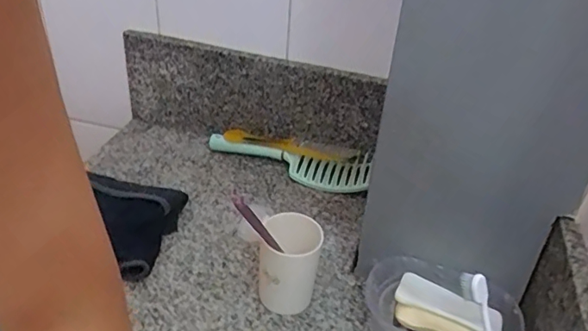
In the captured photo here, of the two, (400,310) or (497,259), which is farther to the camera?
(497,259)

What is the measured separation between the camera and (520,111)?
315 millimetres

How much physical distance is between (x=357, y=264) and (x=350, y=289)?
30mm

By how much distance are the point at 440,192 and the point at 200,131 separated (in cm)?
40.4

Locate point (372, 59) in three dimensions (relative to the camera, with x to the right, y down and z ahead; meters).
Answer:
(0.102, -0.139, 0.659)

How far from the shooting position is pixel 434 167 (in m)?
0.51

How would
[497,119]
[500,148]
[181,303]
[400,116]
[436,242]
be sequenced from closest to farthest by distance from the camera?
[497,119], [500,148], [400,116], [181,303], [436,242]

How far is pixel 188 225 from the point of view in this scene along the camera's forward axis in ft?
2.09

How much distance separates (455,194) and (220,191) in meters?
0.32

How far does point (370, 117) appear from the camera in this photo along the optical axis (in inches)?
27.96

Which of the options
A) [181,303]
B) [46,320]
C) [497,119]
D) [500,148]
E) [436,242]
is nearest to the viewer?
[46,320]

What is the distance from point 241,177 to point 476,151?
377 millimetres

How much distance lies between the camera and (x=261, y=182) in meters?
0.72

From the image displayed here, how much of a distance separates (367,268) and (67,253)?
378 mm

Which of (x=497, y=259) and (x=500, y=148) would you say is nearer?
(x=500, y=148)

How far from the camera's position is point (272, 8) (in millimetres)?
670

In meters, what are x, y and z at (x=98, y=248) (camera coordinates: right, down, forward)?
(-0.115, 0.049, 0.297)

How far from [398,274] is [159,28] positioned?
1.558ft

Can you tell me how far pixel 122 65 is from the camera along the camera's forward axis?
0.76 metres

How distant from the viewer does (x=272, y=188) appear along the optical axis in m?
0.71

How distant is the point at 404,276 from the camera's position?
53.5 centimetres

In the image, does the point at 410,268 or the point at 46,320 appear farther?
the point at 410,268

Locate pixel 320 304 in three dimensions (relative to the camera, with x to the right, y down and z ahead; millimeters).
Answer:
(29, 153, 557)
